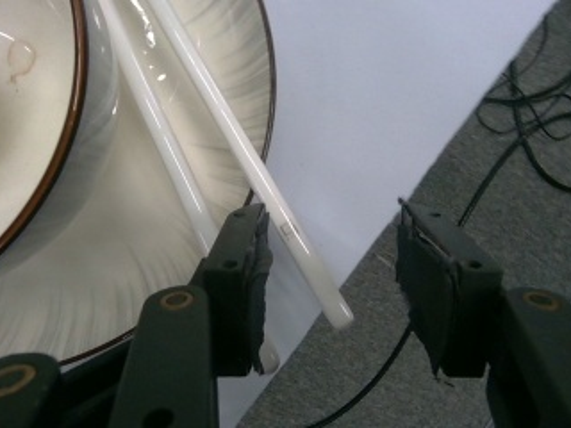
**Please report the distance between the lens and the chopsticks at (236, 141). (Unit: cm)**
About 13.4 centimetres

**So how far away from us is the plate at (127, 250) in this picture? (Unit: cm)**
About 14.3 centimetres

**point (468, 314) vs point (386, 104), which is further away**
Point (386, 104)

